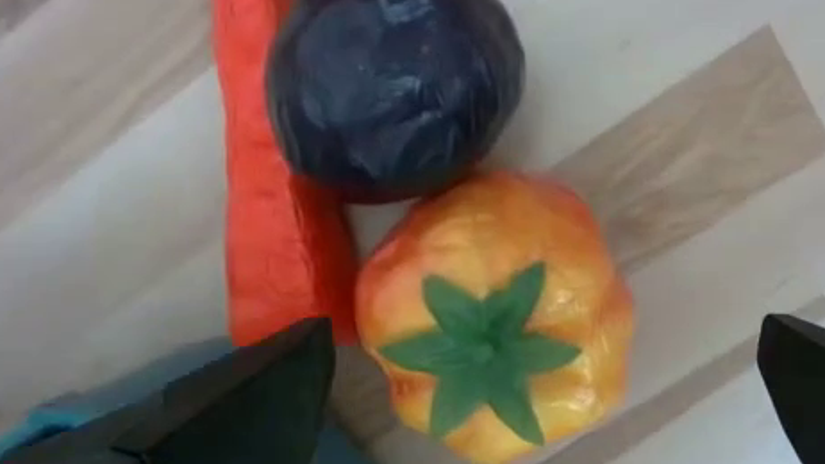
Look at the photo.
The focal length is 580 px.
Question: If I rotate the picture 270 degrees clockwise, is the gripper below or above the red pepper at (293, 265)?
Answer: above

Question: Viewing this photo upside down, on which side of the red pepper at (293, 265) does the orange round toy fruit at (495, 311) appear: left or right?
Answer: left

